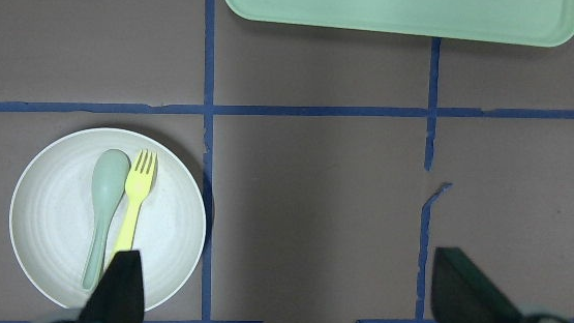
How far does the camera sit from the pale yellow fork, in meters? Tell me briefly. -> I'd estimate 0.490 metres.
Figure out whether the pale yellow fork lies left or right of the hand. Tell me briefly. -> Left for the pale yellow fork.
